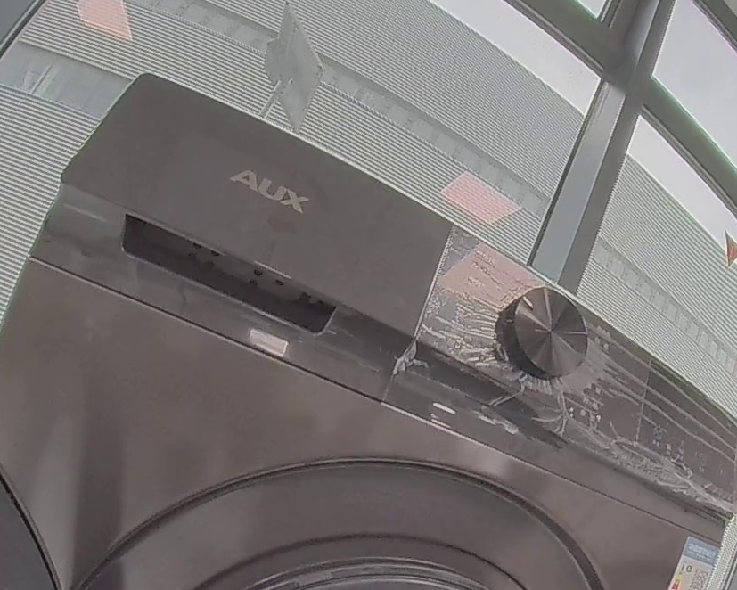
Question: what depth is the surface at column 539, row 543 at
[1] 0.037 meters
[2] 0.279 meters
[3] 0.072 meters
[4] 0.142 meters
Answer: [2]

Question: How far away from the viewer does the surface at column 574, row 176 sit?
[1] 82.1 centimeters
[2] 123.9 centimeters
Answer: [2]

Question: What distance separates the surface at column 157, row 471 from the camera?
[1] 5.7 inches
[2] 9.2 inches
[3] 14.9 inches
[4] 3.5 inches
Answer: [2]

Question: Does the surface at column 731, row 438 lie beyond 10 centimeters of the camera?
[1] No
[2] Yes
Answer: [2]

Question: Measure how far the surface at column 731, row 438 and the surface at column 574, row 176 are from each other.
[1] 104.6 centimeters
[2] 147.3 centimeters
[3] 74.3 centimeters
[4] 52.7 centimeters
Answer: [1]

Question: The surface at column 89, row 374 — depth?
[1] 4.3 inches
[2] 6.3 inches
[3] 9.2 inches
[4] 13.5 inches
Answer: [3]

